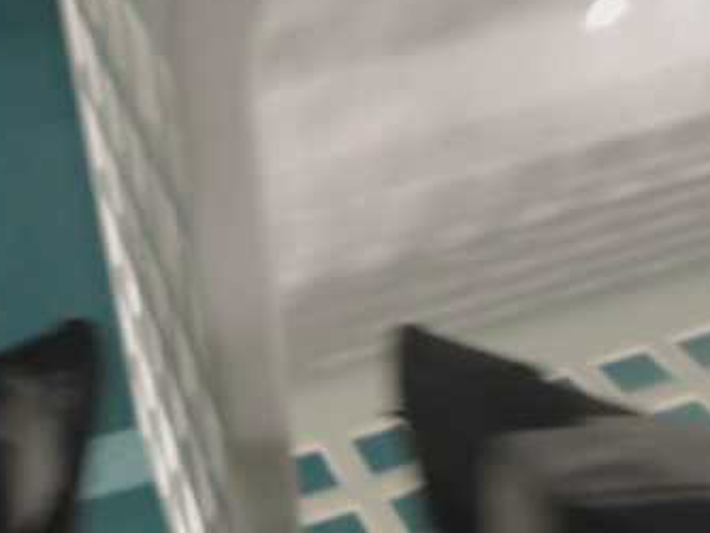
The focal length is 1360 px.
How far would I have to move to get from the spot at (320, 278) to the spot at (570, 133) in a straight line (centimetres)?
4.8 centimetres

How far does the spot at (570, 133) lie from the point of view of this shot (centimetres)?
22.7 centimetres

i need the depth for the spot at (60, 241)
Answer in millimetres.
205 millimetres

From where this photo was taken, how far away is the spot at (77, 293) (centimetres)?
21.0 centimetres

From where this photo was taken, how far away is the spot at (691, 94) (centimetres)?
23.3 centimetres

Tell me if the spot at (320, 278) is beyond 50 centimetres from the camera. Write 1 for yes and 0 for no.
0

